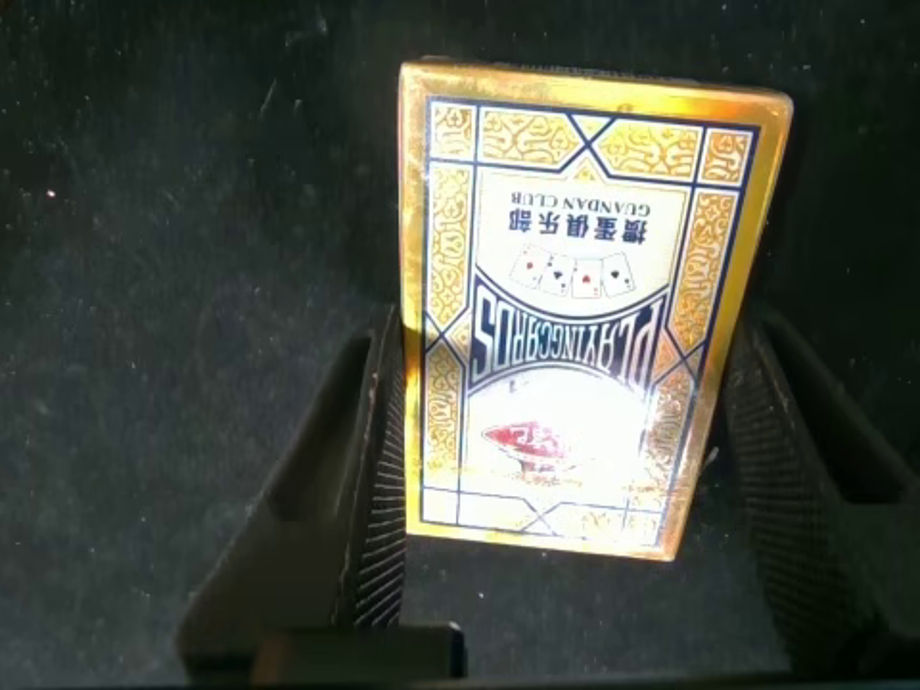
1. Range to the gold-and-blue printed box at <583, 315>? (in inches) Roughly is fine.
I'd estimate 4 inches.
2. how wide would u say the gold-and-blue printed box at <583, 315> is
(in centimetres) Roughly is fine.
Looks like 6 centimetres.
